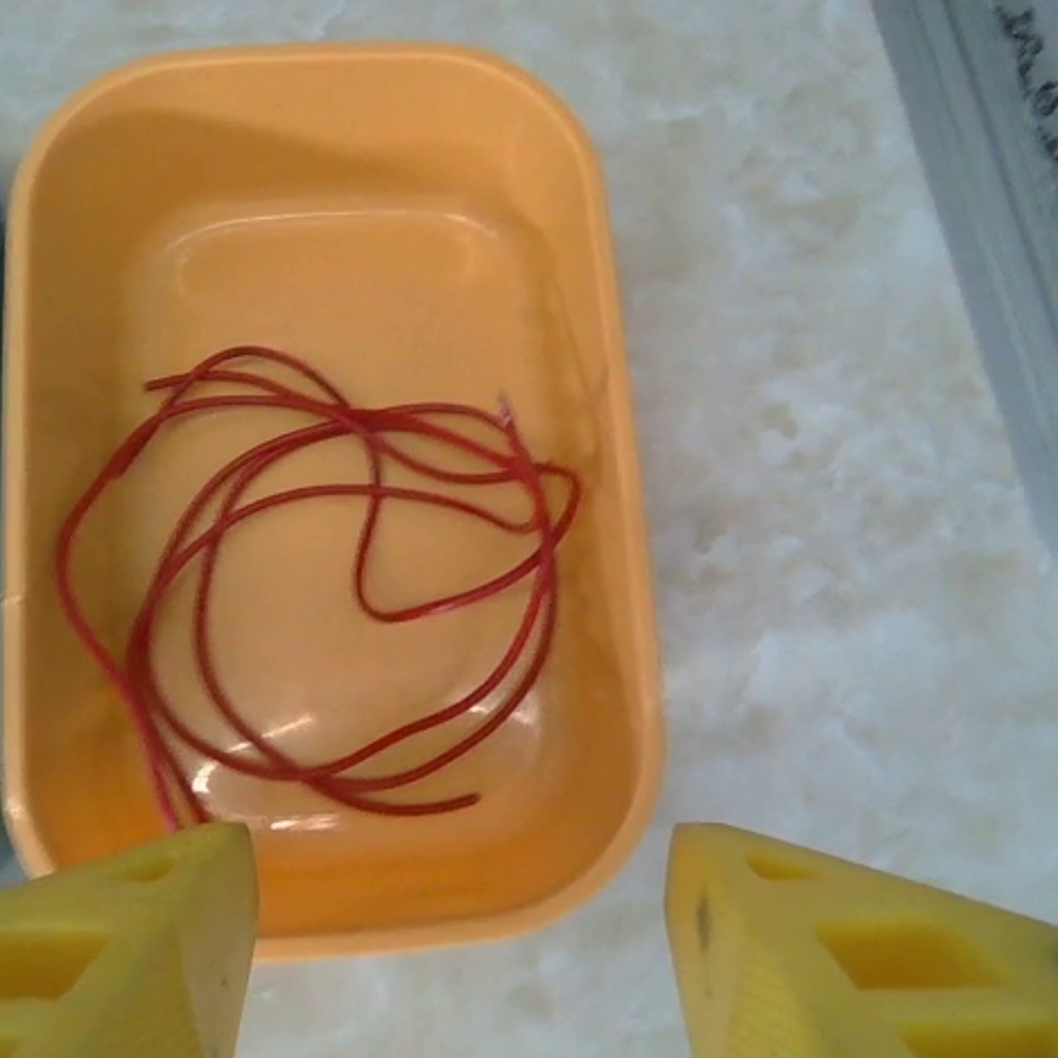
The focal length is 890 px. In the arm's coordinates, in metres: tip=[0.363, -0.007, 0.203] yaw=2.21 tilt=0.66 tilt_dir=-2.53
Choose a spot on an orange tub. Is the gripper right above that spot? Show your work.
Orange tub: pixel (383, 215)
Where the gripper would land: (447, 770)
Error right in the image ≈ -0.022 m
Error up in the image ≈ 0.187 m
Image right, in the arm's axes = (cos(yaw), sin(yaw)) = (cos(2.21), sin(2.21)) = (-0.597, 0.803)
Image up, in the arm's axes = (-sin(yaw), cos(yaw)) = (-0.803, -0.597)
Move = error right × image right + error up × image up = -0.022 × (-0.597, 0.803) + 0.187 × (-0.803, -0.597) = (-0.137, -0.129) m
Goal = tip + move = (0.363, -0.007) + (-0.137, -0.129) = (0.226, -0.136) m
Distance to move = √((-0.137)² + (-0.129)²) = 0.188 m
Lined up (within 0.02 m)? 0.188 ≥ 0.02, so no
